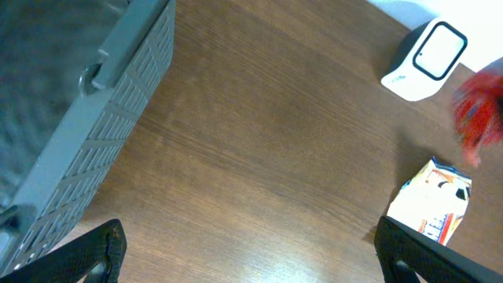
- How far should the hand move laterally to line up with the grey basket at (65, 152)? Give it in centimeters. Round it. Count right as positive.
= -11
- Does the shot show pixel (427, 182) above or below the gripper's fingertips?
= above
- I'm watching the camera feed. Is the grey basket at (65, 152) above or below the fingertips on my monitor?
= above
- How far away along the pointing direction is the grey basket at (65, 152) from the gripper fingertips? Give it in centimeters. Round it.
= 6
